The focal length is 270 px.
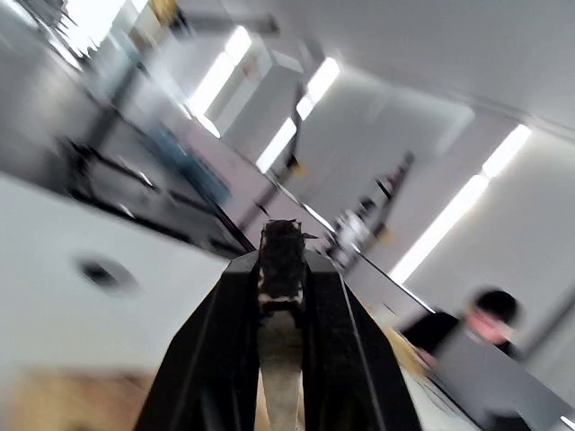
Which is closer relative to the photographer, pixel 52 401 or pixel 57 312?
pixel 52 401

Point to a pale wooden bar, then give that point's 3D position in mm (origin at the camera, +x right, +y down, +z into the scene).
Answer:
(279, 363), at (-2, 36, 77)

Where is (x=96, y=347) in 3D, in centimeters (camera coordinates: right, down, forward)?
(-15.2, 9.0, 21.7)

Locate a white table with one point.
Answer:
(44, 224)

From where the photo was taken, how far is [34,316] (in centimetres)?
20.2

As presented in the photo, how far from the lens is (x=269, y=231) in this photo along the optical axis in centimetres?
7.9

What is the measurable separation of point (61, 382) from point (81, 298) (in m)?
0.10

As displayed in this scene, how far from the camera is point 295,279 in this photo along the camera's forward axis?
0.07 metres

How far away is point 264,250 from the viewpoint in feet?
0.25

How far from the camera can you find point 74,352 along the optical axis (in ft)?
0.66

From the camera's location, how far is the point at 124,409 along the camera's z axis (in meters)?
0.17

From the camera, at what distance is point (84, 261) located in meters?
0.28

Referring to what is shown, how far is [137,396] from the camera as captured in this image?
0.18 m

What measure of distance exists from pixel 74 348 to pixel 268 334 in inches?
8.43

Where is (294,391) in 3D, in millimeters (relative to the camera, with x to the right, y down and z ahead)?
(2, 49, 86)

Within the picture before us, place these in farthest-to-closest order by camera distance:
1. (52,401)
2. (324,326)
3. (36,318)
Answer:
1. (36,318)
2. (52,401)
3. (324,326)

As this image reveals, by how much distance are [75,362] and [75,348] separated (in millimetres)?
12

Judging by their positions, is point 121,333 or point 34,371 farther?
point 121,333
